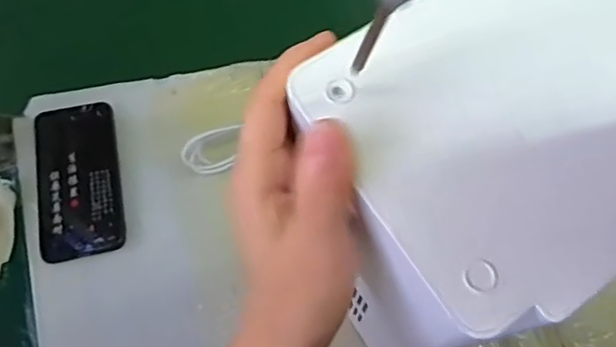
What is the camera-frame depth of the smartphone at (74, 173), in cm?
58.4
